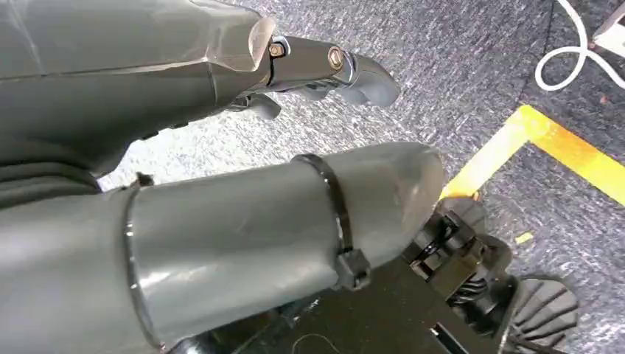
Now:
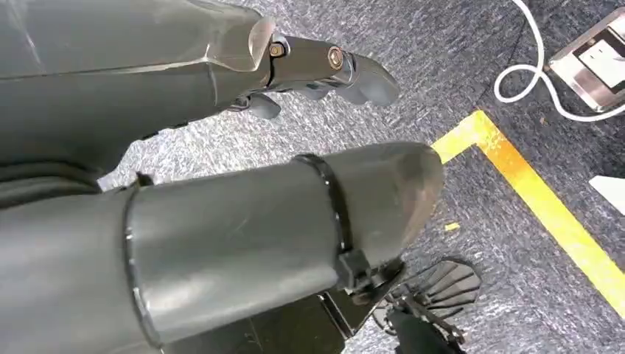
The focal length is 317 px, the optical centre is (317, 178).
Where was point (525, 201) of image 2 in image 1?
[607, 194]
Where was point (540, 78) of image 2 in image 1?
[587, 57]
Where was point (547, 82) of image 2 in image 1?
[597, 59]
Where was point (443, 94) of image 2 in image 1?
[478, 96]
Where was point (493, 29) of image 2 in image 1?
[518, 21]
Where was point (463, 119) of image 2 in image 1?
[508, 118]
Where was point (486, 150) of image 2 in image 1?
[543, 146]
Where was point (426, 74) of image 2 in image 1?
[455, 80]
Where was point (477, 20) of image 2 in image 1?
[498, 16]
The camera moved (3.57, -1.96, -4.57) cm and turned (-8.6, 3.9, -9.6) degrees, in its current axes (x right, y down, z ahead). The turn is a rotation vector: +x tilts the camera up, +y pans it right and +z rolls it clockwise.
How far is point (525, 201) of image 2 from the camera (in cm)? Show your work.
In image 1: (607, 194)
Lens distortion: small
Without the rotation = (607, 194) rotated by (8.6, -3.9, 9.6) degrees = (566, 190)
Shift in x = 566 − 525 = 41 px
Pixels from centre = 566 − 317 = 249 px
Depth = (focal length × move right − pixels from centre × move ahead) / shift = (317 × 3.57 − 249 × (-4.57)) / 41 = (1131.69 − (-1137.93)) / 41 = 2269.62 / 41 = 55.4 cm
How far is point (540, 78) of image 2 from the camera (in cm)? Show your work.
In image 1: (587, 57)
Lens distortion: small
Without the rotation = (587, 57) rotated by (8.6, -3.9, 9.6) degrees = (586, 55)
Shift in x = 586 − 540 = 46 px
Pixels from centre = 586 − 317 = 269 px
Depth = (focal length × move right − pixels from centre × move ahead) / shift = (317 × 3.57 − 269 × (-4.57)) / 46 = (1131.69 − (-1229.33)) / 46 = 2361.02 / 46 = 51.3 cm
